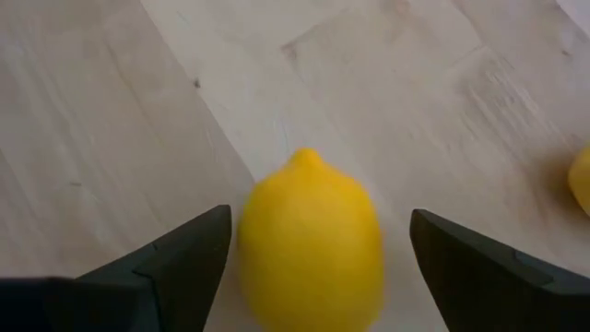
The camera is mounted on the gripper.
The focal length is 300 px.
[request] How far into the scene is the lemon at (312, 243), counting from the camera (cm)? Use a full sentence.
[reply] Relative to the camera, the lemon at (312, 243) sits at a depth of 9.5 cm.
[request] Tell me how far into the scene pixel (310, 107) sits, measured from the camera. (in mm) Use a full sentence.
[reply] The estimated depth of pixel (310, 107) from the camera is 146 mm.
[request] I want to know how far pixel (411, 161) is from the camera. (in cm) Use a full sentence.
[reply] In camera coordinates, pixel (411, 161) has a depth of 14.3 cm.
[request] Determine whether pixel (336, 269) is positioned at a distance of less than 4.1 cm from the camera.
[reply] no
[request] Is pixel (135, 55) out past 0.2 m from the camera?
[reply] no
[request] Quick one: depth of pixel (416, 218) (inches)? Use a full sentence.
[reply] Pixel (416, 218) appears at a camera distance of 4.1 in.
